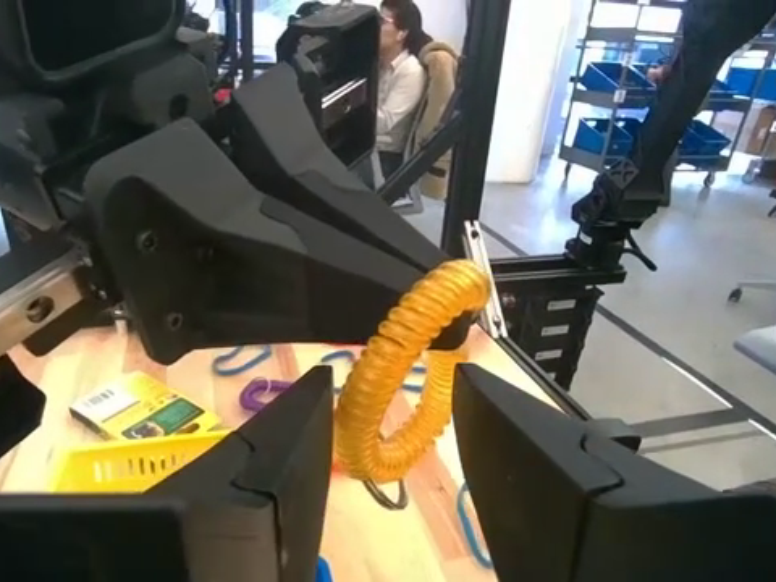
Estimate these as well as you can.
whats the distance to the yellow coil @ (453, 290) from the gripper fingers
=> Close to 2.4 cm.
